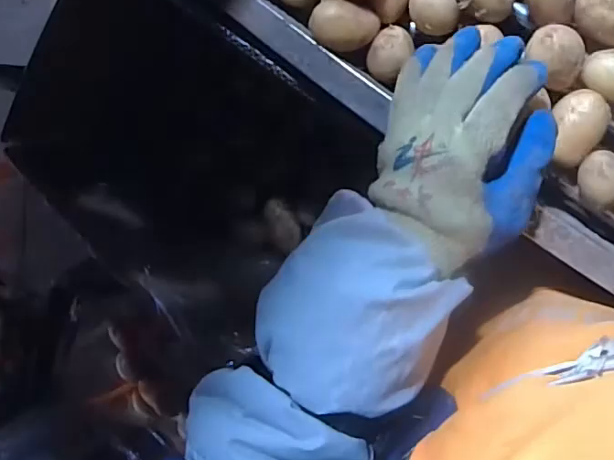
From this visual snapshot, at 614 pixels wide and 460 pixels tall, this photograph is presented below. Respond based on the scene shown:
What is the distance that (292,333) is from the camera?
338 mm

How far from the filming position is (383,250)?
32.9 centimetres

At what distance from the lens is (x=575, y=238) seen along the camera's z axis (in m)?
0.36

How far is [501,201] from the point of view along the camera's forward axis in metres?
0.33

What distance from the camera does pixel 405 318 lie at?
326mm

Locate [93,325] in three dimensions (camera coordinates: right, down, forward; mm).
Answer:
(-307, 145, 750)

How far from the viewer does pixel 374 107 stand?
39.9 cm

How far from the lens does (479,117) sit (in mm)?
317

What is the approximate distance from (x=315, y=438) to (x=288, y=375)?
0.04 metres

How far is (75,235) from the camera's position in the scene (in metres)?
0.53

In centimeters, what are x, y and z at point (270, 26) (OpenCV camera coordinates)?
(-3.3, -15.3, 41.7)

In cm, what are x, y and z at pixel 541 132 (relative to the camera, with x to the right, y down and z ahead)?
(14.9, -6.1, 33.2)

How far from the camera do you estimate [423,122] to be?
0.34 meters
